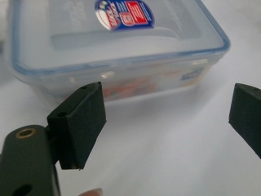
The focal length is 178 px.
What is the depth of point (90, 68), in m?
0.13
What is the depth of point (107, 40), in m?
0.15
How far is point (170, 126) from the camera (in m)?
0.19
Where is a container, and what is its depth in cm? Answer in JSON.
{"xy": [114, 45], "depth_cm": 15.1}
